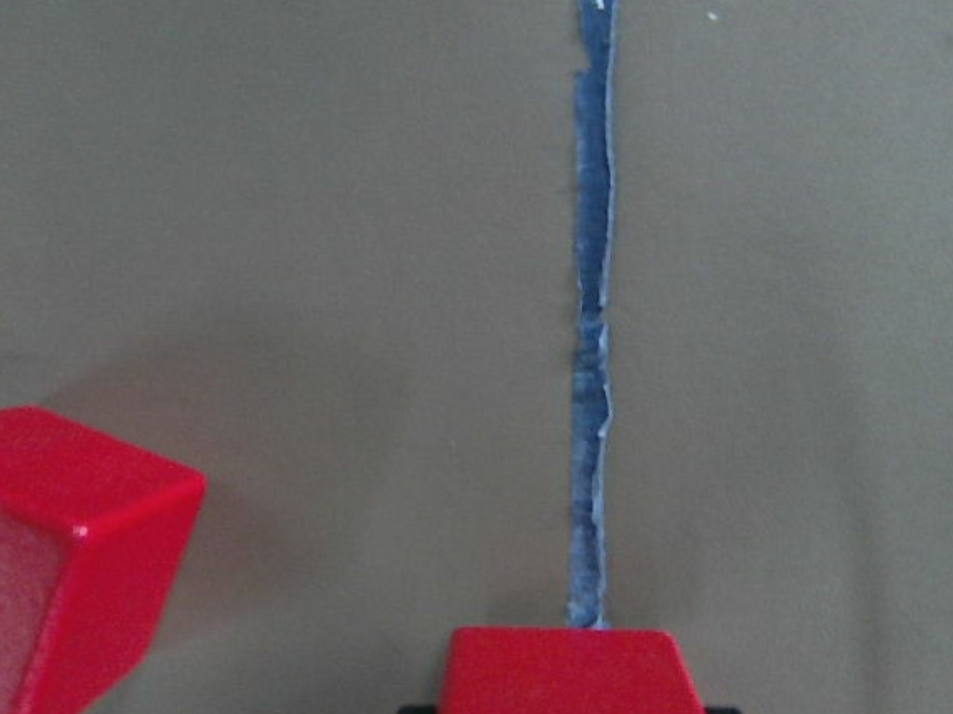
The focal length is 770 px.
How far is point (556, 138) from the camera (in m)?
0.180
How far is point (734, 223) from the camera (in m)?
0.178
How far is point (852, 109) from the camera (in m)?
0.176
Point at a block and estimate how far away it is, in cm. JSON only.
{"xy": [514, 679], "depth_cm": 14.0}
